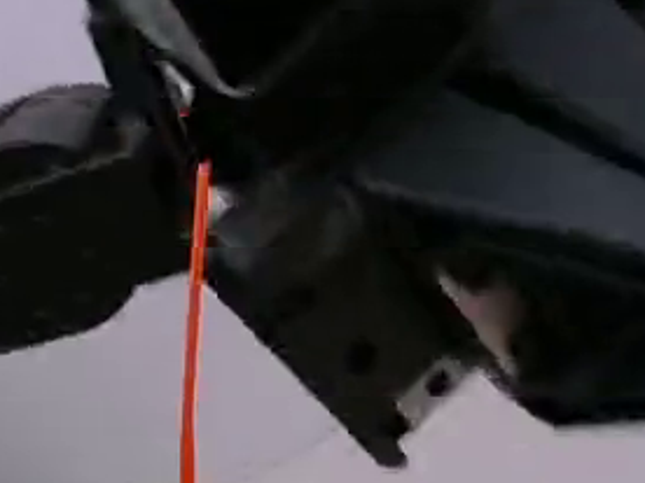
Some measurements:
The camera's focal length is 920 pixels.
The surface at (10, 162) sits 22.6 cm from the camera.
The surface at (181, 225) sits 23.1 cm from the camera.
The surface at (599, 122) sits 13.6 cm from the camera.
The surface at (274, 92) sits 15.3 cm from the camera.
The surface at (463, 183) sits 13.9 cm from the camera.
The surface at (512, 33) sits 15.3 cm from the camera.
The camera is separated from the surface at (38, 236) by 23.1 cm.
